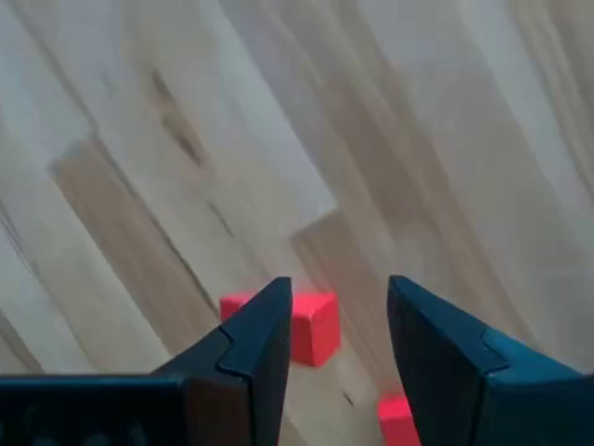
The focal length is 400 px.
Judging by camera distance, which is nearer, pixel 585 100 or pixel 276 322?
pixel 276 322

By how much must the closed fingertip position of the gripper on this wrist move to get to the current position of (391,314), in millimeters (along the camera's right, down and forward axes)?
(10, 4, -10)

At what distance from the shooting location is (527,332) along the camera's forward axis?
0.19 meters

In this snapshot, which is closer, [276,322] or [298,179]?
[276,322]

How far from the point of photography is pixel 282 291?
0.09 meters

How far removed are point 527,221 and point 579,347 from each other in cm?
6.8

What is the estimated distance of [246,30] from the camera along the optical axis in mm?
190

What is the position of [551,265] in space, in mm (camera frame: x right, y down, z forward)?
(119, 20, 185)

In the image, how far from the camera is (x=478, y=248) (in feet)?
0.62

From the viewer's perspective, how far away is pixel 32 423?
3.7cm

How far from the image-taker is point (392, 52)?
0.18m

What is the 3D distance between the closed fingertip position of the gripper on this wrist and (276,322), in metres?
0.04

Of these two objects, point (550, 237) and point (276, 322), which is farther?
point (550, 237)

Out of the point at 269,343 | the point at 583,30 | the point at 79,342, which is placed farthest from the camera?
the point at 79,342

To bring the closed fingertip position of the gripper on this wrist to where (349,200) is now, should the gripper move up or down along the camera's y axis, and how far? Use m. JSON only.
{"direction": "up", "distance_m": 0.030}

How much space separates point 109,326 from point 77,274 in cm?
3.6

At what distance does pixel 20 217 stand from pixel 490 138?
25.9 cm

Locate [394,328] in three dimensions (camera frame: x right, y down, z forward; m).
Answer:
(0.024, 0.026, 0.097)

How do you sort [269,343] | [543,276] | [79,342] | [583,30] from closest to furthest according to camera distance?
1. [269,343]
2. [583,30]
3. [543,276]
4. [79,342]

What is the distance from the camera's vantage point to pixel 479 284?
0.633ft

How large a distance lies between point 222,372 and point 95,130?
0.649ft

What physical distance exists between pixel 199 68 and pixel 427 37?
0.11 meters

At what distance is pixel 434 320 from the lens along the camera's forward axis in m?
0.08

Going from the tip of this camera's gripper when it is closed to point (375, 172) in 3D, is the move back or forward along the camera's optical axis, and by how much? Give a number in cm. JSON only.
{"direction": "forward", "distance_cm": 8.3}

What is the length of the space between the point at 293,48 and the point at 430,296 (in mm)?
141

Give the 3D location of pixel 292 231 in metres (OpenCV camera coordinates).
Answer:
(-0.002, 0.004, 0.206)

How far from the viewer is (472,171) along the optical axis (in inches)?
7.21
